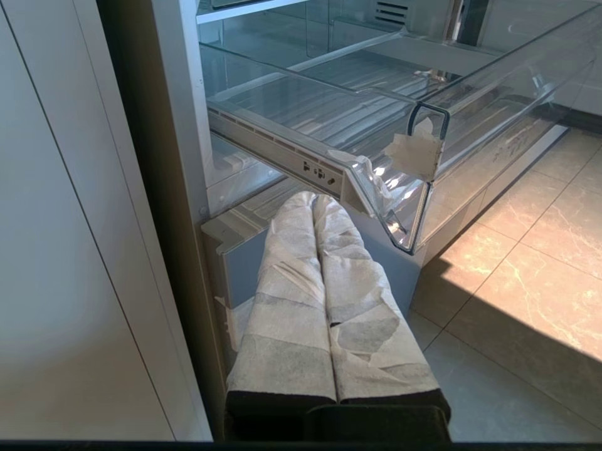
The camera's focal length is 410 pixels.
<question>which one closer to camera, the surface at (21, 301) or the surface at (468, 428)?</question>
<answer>surface at (21, 301)</answer>
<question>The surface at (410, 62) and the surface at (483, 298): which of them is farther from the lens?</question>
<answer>surface at (483, 298)</answer>
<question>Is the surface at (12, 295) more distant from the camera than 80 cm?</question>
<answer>No.</answer>
